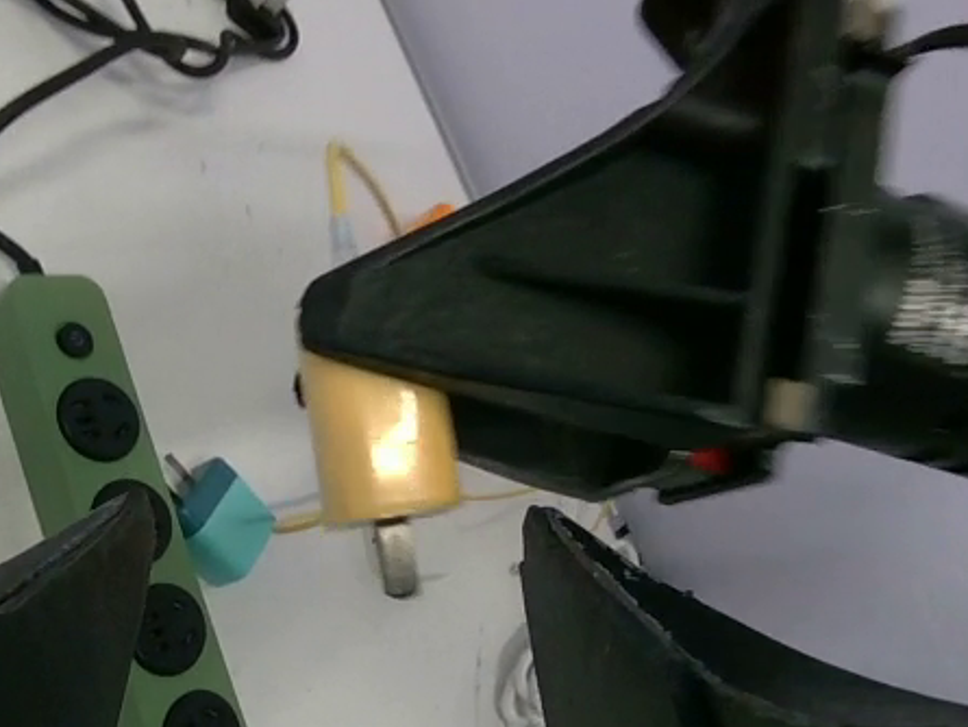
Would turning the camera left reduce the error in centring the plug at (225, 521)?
yes

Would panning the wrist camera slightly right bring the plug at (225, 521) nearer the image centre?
no

